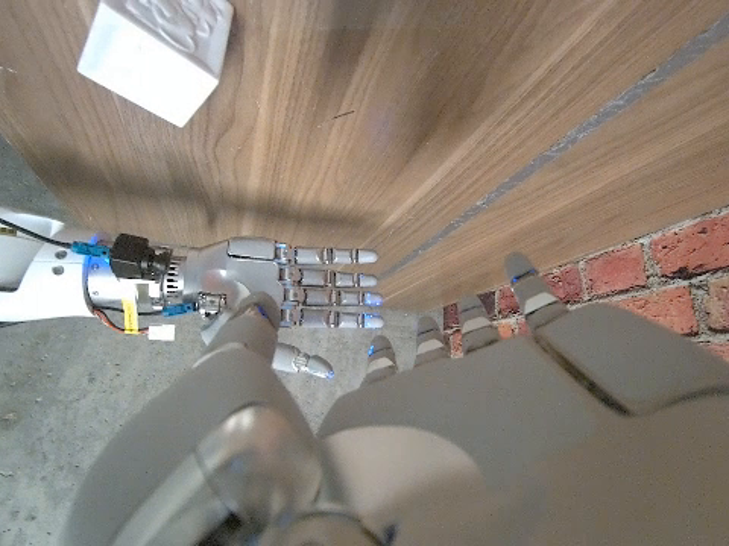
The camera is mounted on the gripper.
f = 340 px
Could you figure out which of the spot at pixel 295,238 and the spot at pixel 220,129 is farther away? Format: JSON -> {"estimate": "spot at pixel 295,238"}
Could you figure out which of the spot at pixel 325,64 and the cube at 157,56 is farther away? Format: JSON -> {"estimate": "spot at pixel 325,64"}
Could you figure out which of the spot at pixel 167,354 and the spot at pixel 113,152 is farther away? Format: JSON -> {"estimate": "spot at pixel 167,354"}
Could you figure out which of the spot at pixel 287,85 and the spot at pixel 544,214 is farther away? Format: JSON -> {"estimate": "spot at pixel 544,214"}
